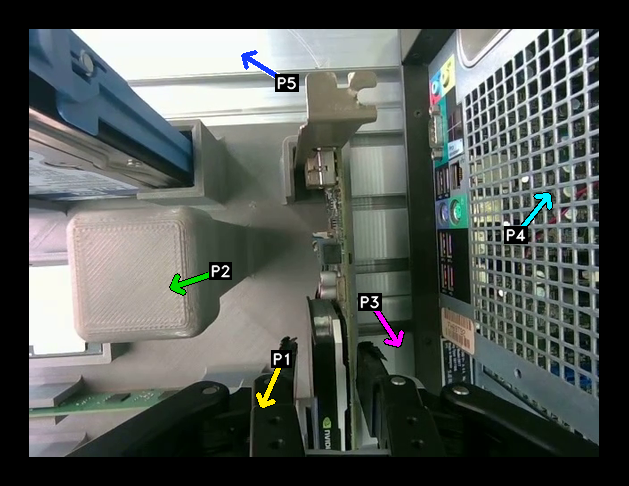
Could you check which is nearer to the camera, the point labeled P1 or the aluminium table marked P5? the point labeled P1
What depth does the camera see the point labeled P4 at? 112 mm
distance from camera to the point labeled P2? 72 mm
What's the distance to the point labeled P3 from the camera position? 222 mm
